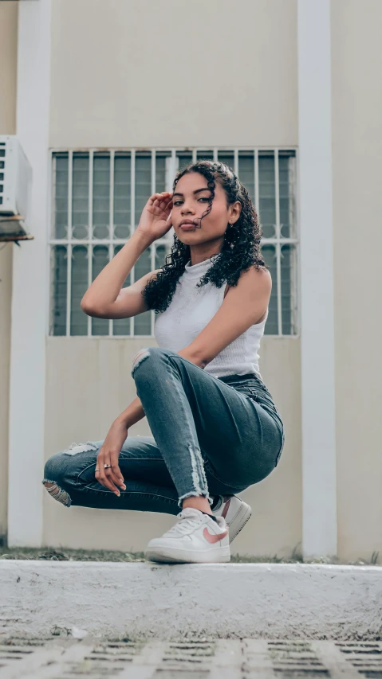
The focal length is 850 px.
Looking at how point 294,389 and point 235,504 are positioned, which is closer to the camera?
point 235,504

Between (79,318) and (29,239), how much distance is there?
2.02 feet

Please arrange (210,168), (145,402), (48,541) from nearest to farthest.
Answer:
(145,402), (210,168), (48,541)

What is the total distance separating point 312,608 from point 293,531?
3287 mm

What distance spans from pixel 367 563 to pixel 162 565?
3.35m

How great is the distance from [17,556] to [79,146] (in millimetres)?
2671

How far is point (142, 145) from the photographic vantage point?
5652mm

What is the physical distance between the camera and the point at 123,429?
239 cm

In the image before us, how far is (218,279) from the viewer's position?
2.58 meters

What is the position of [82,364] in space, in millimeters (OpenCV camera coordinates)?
(-702, 165, 5523)

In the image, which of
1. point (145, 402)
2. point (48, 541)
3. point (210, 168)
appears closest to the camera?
point (145, 402)

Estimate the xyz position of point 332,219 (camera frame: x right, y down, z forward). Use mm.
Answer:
(918, -779, 5516)

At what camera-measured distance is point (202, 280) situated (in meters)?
2.64

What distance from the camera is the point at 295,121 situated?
5613 millimetres

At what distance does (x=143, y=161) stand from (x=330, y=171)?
125cm

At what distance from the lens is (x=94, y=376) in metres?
5.51

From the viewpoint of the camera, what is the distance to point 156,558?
2.13 m

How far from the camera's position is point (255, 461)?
2.40m

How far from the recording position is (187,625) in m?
2.09

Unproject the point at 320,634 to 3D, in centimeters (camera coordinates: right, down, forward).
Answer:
(32, 72, 208)

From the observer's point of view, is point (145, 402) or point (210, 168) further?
point (210, 168)

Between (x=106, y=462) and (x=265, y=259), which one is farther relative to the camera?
(x=265, y=259)

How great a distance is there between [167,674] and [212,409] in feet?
2.58
